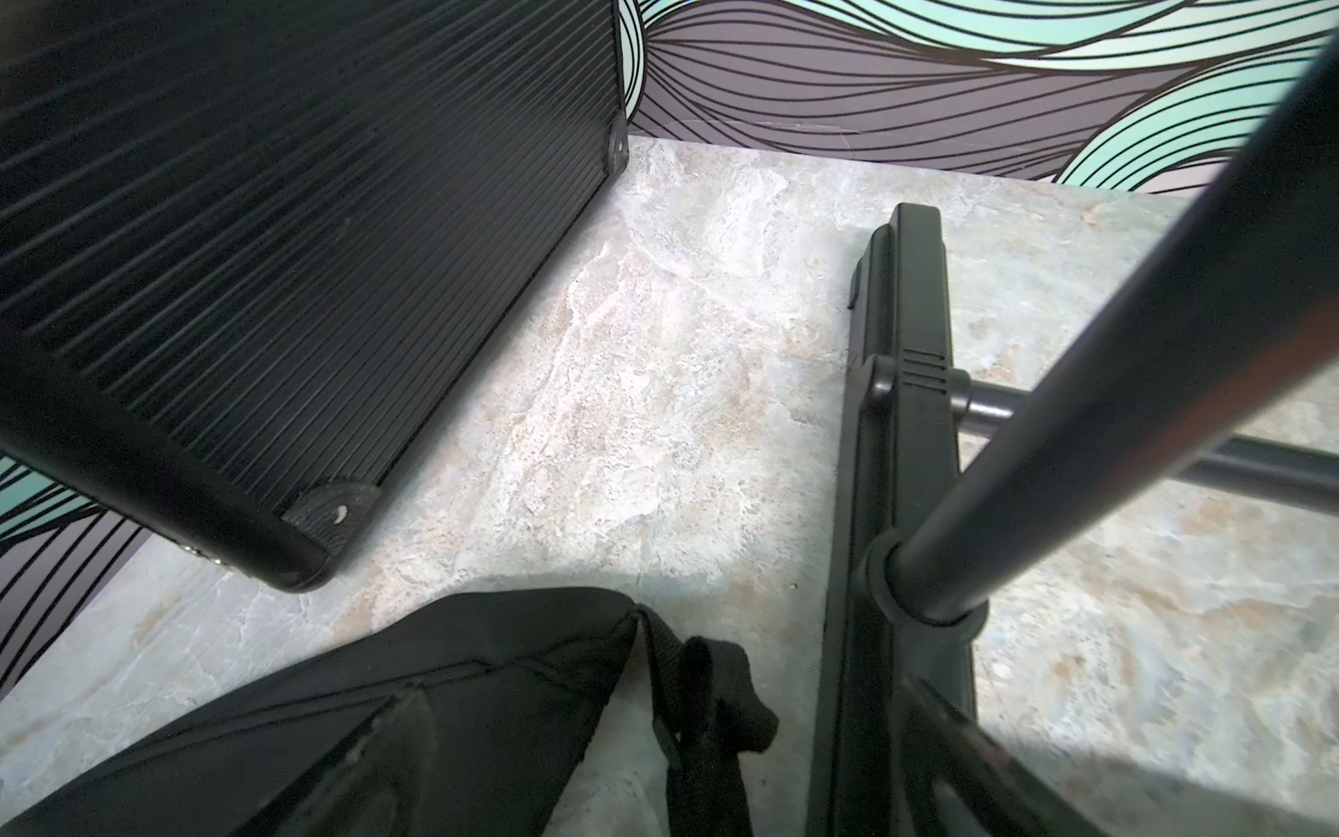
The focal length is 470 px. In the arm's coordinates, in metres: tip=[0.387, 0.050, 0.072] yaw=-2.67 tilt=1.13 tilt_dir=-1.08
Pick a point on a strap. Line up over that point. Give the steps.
Strap: pixel (713, 722)
Where the gripper would land: (669, 730)
Error right in the picture ≈ 0.013 m
Error up in the picture ≈ 0.000 m
Picture right, in the arm's axes = (cos(yaw), sin(yaw)) = (cos(-2.67), sin(-2.67)) = (-0.891, -0.454)
Picture up, in the arm's axes = (-sin(yaw), cos(yaw)) = (0.454, -0.891)
Move = error right × picture right + error up × picture up = 0.013 × (-0.891, -0.454) + 0.000 × (0.454, -0.891) = (-0.012, -0.006) m
Goal = tip + move = (0.387, 0.050) + (-0.012, -0.006) = (0.375, 0.044) m
Length of the move = √((-0.012)² + (-0.006)²) = 0.013 m
Already lined up (within 0.02 m)? 0.013 < 0.02, so yes
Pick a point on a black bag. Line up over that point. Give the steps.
Black bag: pixel (429, 730)
Where the gripper would land: (669, 730)
Error right in the picture ≈ -0.046 m
Error up in the picture ≈ -0.006 m
Picture right, in the arm's axes = (cos(yaw), sin(yaw)) = (cos(-2.67), sin(-2.67)) = (-0.891, -0.454)
Picture up, in the arm's axes = (-sin(yaw), cos(yaw)) = (0.454, -0.891)
Move = error right × picture right + error up × picture up = -0.046 × (-0.891, -0.454) + (-0.006) × (0.454, -0.891) = (0.038, 0.026) m
Goal = tip + move = (0.387, 0.050) + (0.038, 0.026) = (0.425, 0.076) m
Length of the move = √(0.038² + 0.026²) = 0.046 m
Already lined up (within 0.02 m)? 0.046 ≥ 0.02, so no
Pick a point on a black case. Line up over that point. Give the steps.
Black case: pixel (295, 184)
Where the gripper would land: (669, 730)
Error right in the picture ≈ -0.095 m
Error up in the picture ≈ 0.105 m
Picture right, in the arm's axes = (cos(yaw), sin(yaw)) = (cos(-2.67), sin(-2.67)) = (-0.891, -0.454)
Picture up, in the arm's axes = (-sin(yaw), cos(yaw)) = (0.454, -0.891)
Move = error right × picture right + error up × picture up = -0.095 × (-0.891, -0.454) + 0.105 × (0.454, -0.891) = (0.132, -0.050) m
Goal = tip + move = (0.387, 0.050) + (0.132, -0.050) = (0.519, 0.000) m
Length of the move = √(0.132² + (-0.050)²) = 0.141 m
Already lined up (within 0.02 m)? 0.141 ≥ 0.02, so no
